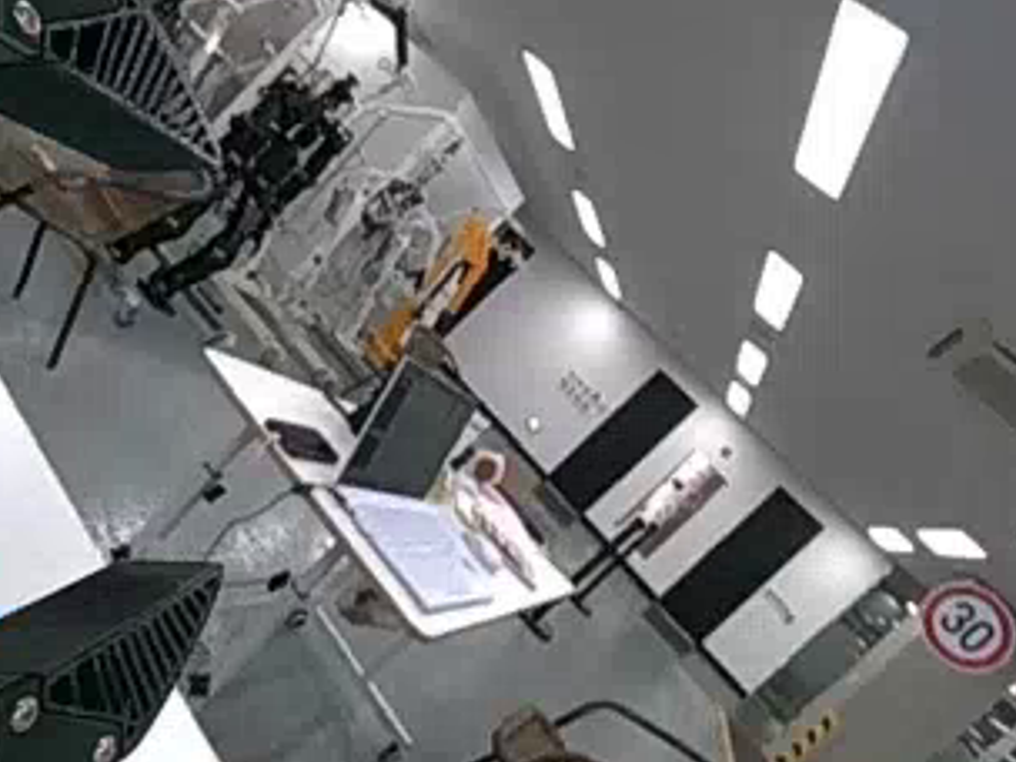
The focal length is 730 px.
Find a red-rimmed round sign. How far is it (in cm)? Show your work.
Pixel: (970, 623)
Edge pixels: (924, 628), (1014, 628)
Apparent span = 1014 - 924 = 90 px
Physical span ~ 45.8 cm
Distance from the camera = focal length * physical span / apparent span = 730 * 45.8 / 90 = 371.5 cm
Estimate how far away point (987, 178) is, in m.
2.69
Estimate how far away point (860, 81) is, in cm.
266.3
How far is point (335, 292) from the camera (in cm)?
580.3
